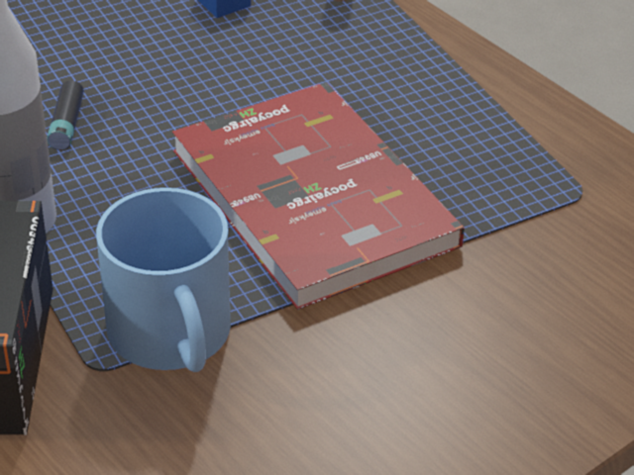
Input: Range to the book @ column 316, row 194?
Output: 113.0 cm from the camera.
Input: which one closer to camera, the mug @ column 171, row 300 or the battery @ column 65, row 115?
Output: That's the mug.
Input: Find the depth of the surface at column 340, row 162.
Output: The depth is 115.7 cm.
